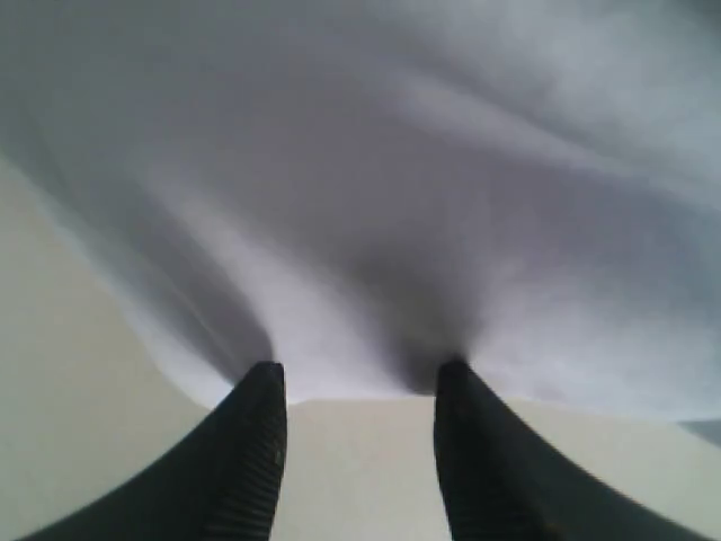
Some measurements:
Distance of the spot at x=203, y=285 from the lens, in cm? 14.7 centimetres
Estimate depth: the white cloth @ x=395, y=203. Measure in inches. 5.6 inches
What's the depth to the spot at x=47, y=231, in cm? 14.6 centimetres
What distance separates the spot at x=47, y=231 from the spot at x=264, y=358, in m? 0.065 metres
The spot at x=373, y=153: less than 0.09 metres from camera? No
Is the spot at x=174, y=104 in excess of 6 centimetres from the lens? Yes
